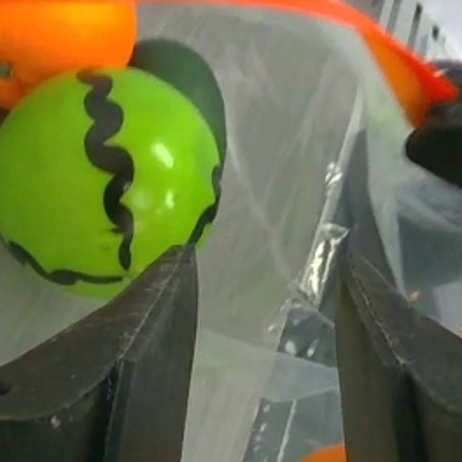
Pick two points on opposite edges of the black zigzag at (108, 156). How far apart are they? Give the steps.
Real span ≈ 6.8 cm
Endpoints: (91, 72), (130, 261)
Span in pixels = √((130 − 91)² + (261 − 72)²) = 193 px
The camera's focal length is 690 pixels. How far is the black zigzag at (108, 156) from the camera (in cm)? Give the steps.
Depth = focal length × real span ÷ span in pixels = 690 × 6.8 ÷ 193 = 24.3 cm
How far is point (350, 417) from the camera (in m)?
0.116
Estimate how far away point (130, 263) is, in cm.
23.5
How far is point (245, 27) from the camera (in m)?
0.455
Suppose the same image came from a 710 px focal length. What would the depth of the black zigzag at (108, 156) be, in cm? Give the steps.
Depth = focal length × real span ÷ span in pixels = 710 × 6.8 ÷ 193 = 25.0 cm
